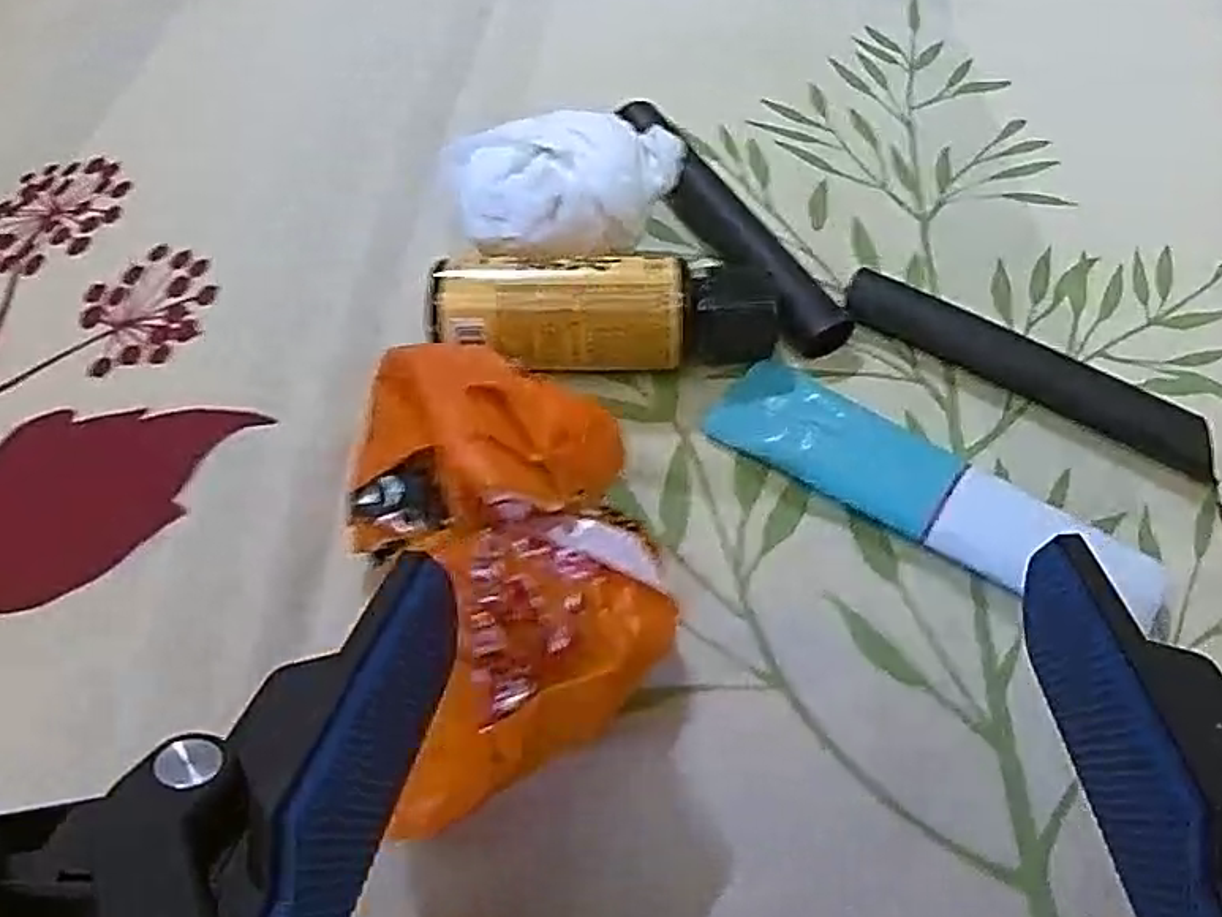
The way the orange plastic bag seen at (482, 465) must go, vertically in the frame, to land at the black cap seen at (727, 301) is up.
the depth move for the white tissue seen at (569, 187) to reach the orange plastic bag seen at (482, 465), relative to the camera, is closer
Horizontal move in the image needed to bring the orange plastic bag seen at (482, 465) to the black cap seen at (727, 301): right.
